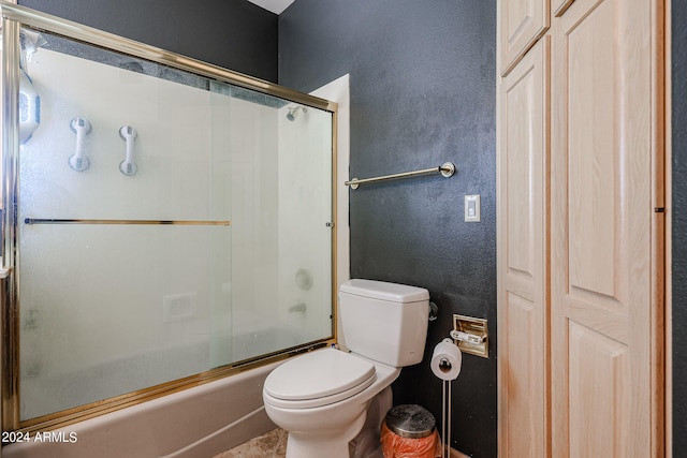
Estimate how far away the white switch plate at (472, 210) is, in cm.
145.4
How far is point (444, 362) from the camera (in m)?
1.40
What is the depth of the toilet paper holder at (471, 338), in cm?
145.8
